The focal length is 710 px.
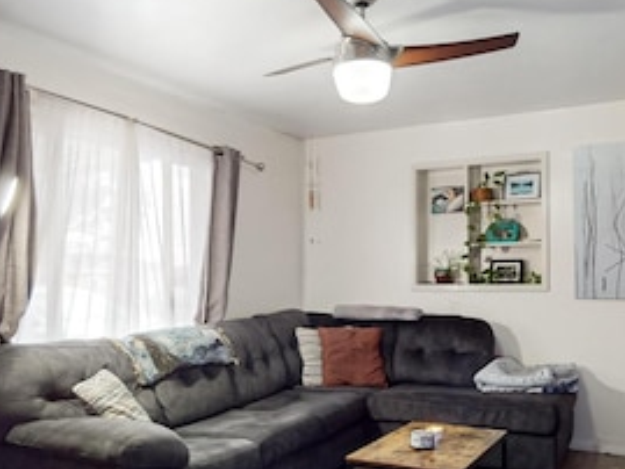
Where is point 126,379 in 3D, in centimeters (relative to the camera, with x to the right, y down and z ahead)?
(-93, 72, 339)

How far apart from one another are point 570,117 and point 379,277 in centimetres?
169

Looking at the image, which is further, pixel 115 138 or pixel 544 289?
pixel 544 289

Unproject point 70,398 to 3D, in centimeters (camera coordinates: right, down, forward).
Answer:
(-108, 73, 300)

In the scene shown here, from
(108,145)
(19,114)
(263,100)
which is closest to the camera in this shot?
(19,114)

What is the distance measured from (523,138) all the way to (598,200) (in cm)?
64

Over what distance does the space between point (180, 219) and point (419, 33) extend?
181cm

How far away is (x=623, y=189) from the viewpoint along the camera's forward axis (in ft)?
16.4

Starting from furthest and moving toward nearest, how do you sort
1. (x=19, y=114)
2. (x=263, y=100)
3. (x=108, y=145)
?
(x=263, y=100) → (x=108, y=145) → (x=19, y=114)

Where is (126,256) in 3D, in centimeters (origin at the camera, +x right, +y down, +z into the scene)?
(-106, 13, 390)

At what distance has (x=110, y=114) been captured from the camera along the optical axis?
3782 mm

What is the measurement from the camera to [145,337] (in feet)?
12.1

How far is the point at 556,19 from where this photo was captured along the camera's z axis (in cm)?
346

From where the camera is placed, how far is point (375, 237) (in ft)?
18.7

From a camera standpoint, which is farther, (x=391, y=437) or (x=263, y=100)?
(x=263, y=100)

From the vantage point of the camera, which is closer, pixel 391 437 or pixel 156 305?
pixel 391 437

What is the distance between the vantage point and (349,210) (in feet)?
19.1

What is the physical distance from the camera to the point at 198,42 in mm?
3479

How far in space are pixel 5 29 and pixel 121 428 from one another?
74.8 inches

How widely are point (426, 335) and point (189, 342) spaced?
191 cm

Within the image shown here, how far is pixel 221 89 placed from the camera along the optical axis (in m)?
4.37

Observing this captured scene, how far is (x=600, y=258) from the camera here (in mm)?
5039

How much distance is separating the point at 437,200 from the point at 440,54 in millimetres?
2712
